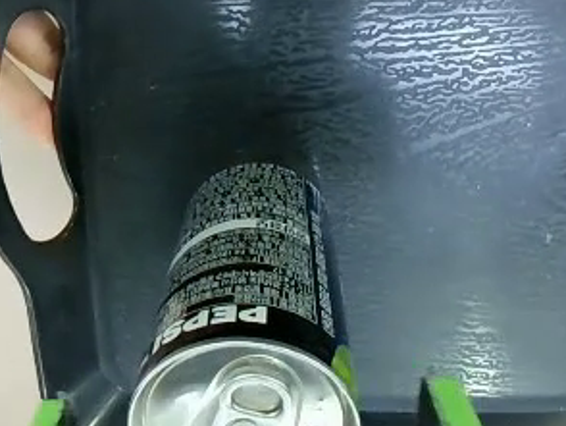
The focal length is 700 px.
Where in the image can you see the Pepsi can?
(257, 282)

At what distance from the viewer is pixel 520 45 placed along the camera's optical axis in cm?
28.8

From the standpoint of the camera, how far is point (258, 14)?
28.5 centimetres

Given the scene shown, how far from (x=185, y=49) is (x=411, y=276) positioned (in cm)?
14.7

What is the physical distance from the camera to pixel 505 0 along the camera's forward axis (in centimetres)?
28.0

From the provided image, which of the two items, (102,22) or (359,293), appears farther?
(359,293)

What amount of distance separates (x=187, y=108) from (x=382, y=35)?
90 millimetres

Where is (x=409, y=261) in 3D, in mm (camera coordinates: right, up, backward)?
(59, -22, -322)

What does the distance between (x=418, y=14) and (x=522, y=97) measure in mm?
58

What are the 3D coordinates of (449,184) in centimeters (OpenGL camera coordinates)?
(7.4, 1.3, -30.5)

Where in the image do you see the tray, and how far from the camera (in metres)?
(503, 39), 0.287 metres

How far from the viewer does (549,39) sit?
0.937ft

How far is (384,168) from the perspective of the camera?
311mm

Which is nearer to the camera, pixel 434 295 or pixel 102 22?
pixel 102 22

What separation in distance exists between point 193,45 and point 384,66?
8.2 centimetres

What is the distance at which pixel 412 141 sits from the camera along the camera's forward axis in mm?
306

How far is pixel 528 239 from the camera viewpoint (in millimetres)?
301

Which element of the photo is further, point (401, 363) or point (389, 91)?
point (401, 363)

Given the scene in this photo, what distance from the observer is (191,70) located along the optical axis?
296mm
